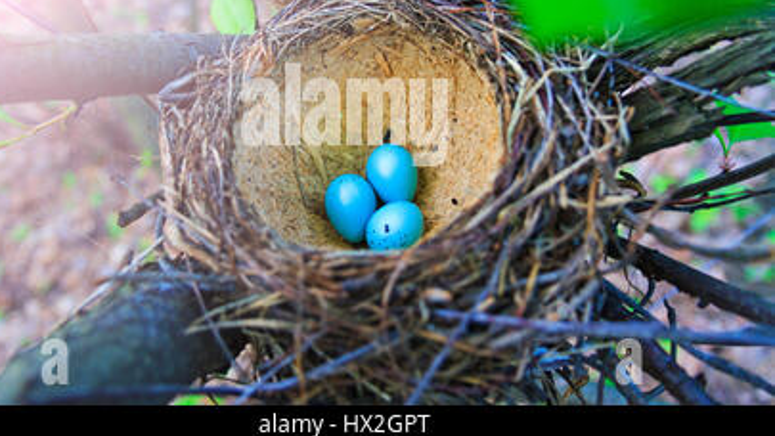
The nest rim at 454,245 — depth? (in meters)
approximately 0.240 meters

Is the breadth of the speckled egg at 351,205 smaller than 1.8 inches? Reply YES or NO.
YES

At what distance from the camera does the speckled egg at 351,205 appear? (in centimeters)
approximately 34.2 centimeters

